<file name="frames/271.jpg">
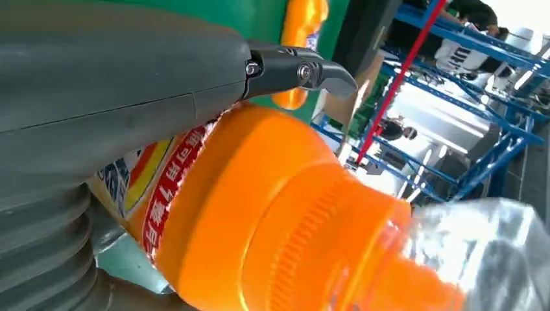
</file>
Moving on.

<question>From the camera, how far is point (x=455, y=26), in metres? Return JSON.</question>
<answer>{"value_m": 1.83}</answer>
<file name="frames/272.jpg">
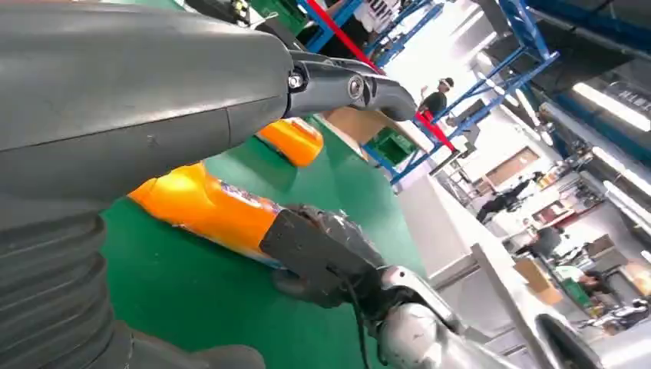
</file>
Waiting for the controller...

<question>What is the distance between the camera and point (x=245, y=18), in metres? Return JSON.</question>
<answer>{"value_m": 0.81}</answer>
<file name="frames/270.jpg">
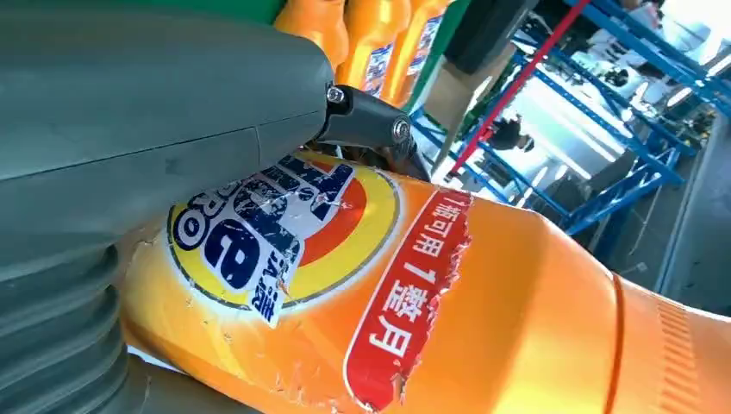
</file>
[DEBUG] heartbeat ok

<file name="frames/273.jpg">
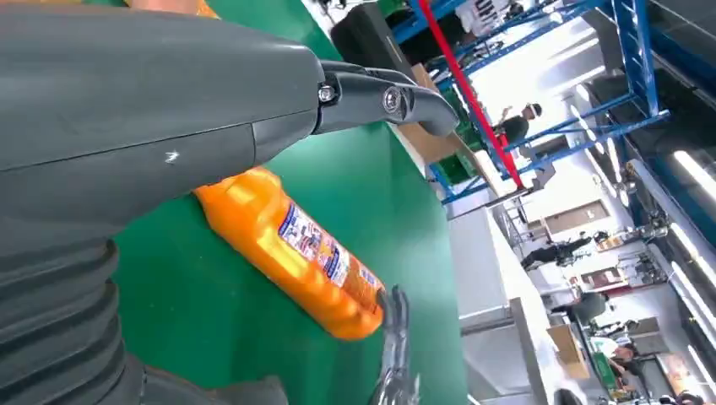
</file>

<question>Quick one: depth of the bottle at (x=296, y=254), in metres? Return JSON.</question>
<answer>{"value_m": 0.34}</answer>
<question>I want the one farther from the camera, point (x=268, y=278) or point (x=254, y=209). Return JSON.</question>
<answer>{"value": "point (x=268, y=278)"}</answer>
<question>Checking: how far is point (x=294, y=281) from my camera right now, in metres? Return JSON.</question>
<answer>{"value_m": 0.34}</answer>
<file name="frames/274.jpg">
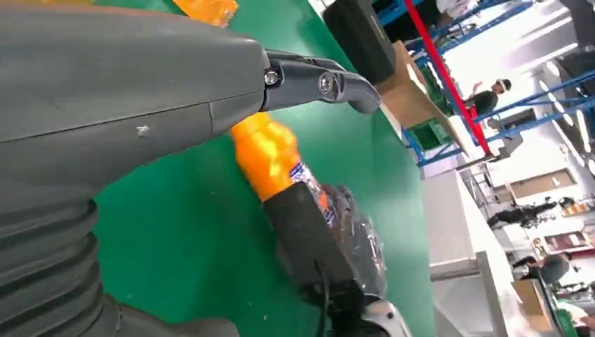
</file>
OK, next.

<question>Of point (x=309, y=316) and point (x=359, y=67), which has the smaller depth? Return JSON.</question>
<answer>{"value": "point (x=309, y=316)"}</answer>
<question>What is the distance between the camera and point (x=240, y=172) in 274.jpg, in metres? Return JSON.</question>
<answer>{"value_m": 0.35}</answer>
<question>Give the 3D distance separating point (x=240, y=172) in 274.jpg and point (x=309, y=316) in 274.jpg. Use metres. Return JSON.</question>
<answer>{"value_m": 0.19}</answer>
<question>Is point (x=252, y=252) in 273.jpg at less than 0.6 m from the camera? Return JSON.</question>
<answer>{"value": true}</answer>
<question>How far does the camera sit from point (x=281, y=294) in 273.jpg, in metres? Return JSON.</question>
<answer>{"value_m": 0.37}</answer>
